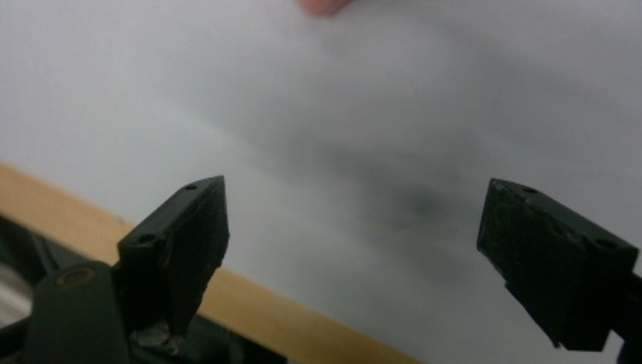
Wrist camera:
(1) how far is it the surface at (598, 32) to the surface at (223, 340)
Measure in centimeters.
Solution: I'd say 20.6 cm.
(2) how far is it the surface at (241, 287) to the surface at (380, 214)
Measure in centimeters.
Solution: I'd say 7.7 cm.
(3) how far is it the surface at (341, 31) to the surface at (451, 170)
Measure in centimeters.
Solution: I'd say 7.0 cm.
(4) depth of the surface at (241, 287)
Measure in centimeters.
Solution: Approximately 16.0 cm.
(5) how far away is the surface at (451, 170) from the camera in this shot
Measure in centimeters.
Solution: Somewhere near 13.0 cm.
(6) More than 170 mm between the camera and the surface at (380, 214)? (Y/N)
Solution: N.
